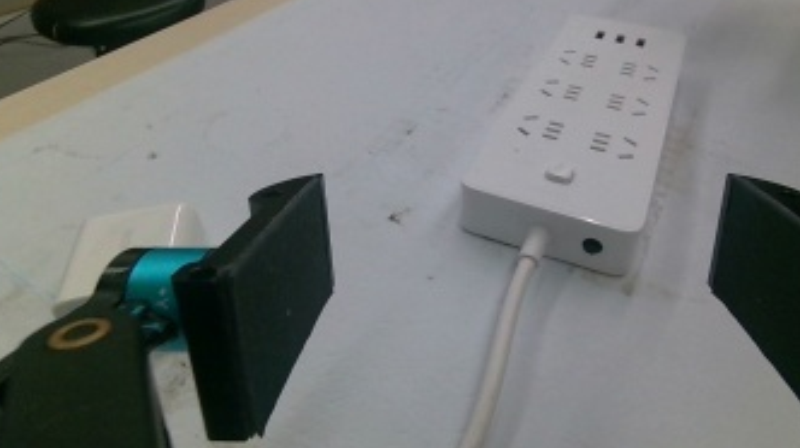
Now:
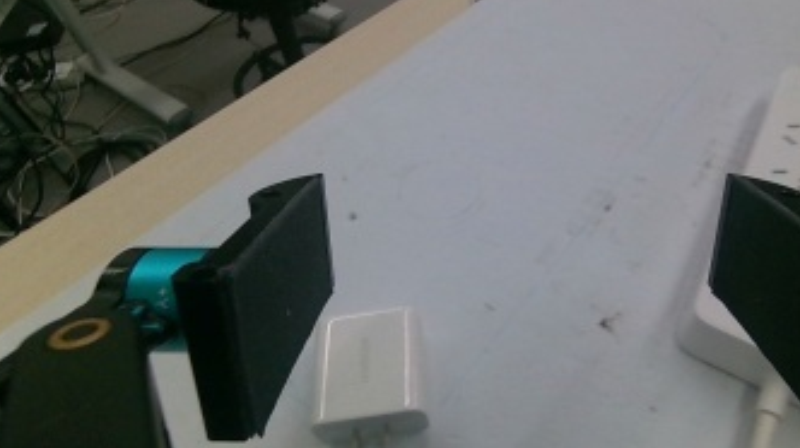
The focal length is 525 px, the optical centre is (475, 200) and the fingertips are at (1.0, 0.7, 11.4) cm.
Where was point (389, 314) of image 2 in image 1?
[160, 209]
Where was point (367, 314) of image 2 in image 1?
[136, 211]
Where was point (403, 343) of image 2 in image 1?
[170, 231]
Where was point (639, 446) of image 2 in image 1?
[413, 308]
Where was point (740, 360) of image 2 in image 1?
[512, 225]
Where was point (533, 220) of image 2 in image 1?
[336, 146]
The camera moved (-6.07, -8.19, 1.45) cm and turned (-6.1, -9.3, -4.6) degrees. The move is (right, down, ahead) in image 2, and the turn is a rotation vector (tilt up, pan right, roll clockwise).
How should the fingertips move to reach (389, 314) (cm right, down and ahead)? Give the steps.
Match in image 1: (160, 209)
Lens distortion: small
Without the rotation = (160, 209) rotated by (6.1, 9.3, 4.6) degrees = (267, 134)
Shift in y = 134 − 314 = -180 px
Pixels from centre = 134 − 200 = -66 px
Depth = (focal length × move down − pixels from centre × move ahead) / shift = (525 × (-8.19) − (-66) × 1.45) / (-180) = (-4299.75 − (-95.7)) / (-180) = -4204.05 / (-180) = 23.4 cm
Right of the camera = (x − centre x) × depth / focal length = (389 − 475) × 23.4 / 525 = -3.8 cm
Down from the camera = (y − centre y) × depth / focal length = (314 − 200) × 23.4 / 525 = 5.1 cm
Offset = (right, down, depth) − fingertips = (-3.8, 5.1, 23.4) − (1.0, 0.7, 11.4) = (-4.8, 4.4, 12.0) cm
Between the fingers? no
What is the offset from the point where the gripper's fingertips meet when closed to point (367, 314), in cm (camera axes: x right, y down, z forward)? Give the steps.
Match in image 1: (136, 211)
Lens distortion: small
Without the rotation = (136, 211) rotated by (6.1, 9.3, 4.6) degrees = (247, 134)
Shift in y = 134 − 314 = -180 px
Pixels from centre = 134 − 200 = -66 px
Depth = (focal length × move down − pixels from centre × move ahead) / shift = (525 × (-8.19) − (-66) × 1.45) / (-180) = (-4299.75 − (-95.7)) / (-180) = -4204.05 / (-180) = 23.4 cm
Right of the camera = (x − centre x) × depth / focal length = (367 − 475) × 23.4 / 525 = -4.8 cm
Down from the camera = (y − centre y) × depth / focal length = (314 − 200) × 23.4 / 525 = 5.1 cm
Offset = (right, down, depth) − fingertips = (-4.8, 5.1, 23.4) − (1.0, 0.7, 11.4) = (-5.8, 4.4, 12.0) cm
Between the fingers? no
